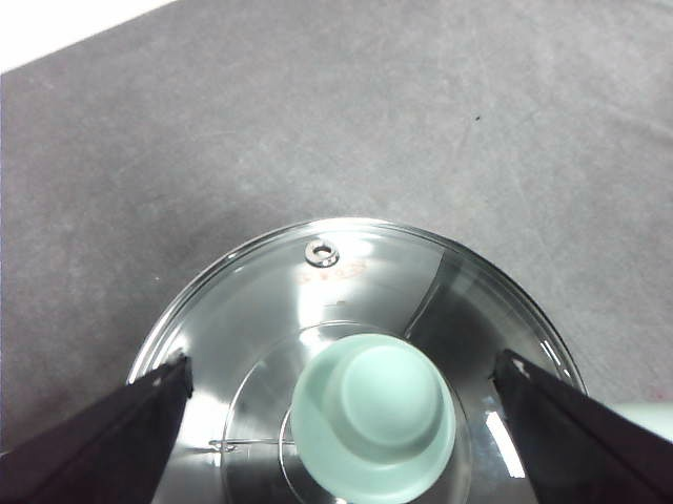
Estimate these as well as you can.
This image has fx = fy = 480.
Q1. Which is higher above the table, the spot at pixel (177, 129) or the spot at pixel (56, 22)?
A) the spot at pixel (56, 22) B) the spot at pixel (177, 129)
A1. A)

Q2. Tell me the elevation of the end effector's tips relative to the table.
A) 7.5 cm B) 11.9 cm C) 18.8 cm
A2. C)

